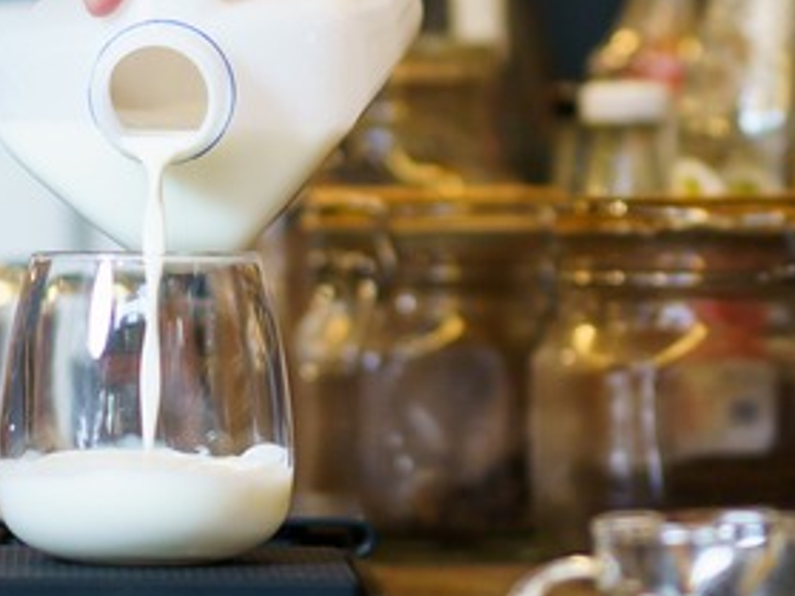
How far do you reckon the clear liquid bottle at (773, 4) is from the white milk jug at (203, 72) (feet)? A rough figure will do.
=> 2
Depth reading at the jar at (451, 366) (feet)? A rough figure will do.
=> 6
closer to camera: the clear liquid bottle at (773, 4) or the white milk jug?
=> white milk jug
